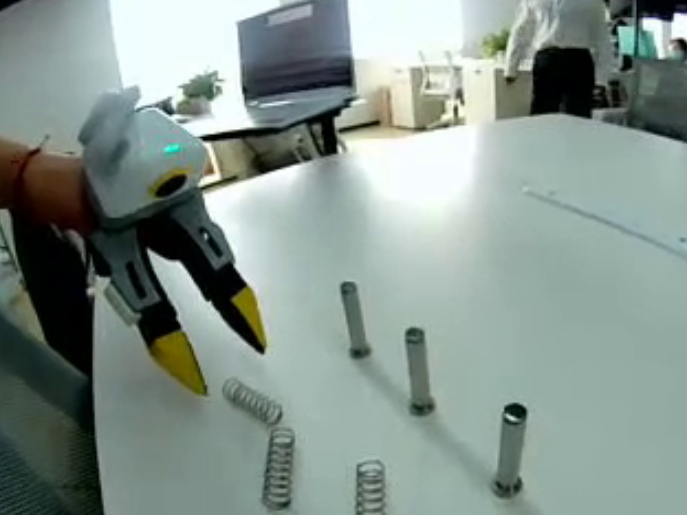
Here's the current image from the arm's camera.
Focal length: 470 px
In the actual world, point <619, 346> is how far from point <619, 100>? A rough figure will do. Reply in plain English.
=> Taking depth into account, point <619, 346> and point <619, 100> are 420cm apart.
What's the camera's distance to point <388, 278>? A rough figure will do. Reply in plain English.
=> Point <388, 278> has a depth from the camera of 44cm.
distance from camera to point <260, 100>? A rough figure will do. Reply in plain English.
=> The z-distance from the camera to point <260, 100> is 111cm.
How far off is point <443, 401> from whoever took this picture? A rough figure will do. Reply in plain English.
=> In this image, the depth of point <443, 401> is roughly 28cm.
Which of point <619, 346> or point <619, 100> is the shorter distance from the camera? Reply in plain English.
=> Checking point <619, 346> against point <619, 100>, the one with less depth is point <619, 346>.
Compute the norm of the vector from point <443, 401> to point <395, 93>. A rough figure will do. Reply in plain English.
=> The real-world distance between point <443, 401> and point <395, 93> is approximately 468cm.
